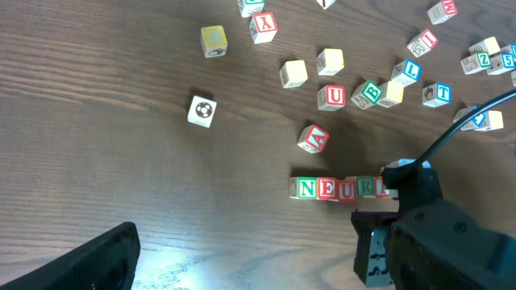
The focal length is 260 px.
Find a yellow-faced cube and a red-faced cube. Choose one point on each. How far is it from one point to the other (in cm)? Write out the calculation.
Yellow-faced cube: at (214, 41), depth ≈ 35.6 cm
Red-faced cube: at (332, 93), depth ≈ 38.9 cm
Offset across the image ≈ 18.2 cm
Depth offset = 38.9 − 35.6 = 3.3 cm
Distance = √(offset across the image² + depth offset²) = √(18.2² + 3.3²) = 18.5 cm
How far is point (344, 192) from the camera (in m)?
0.371
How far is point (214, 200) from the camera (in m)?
0.355
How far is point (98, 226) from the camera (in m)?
0.317
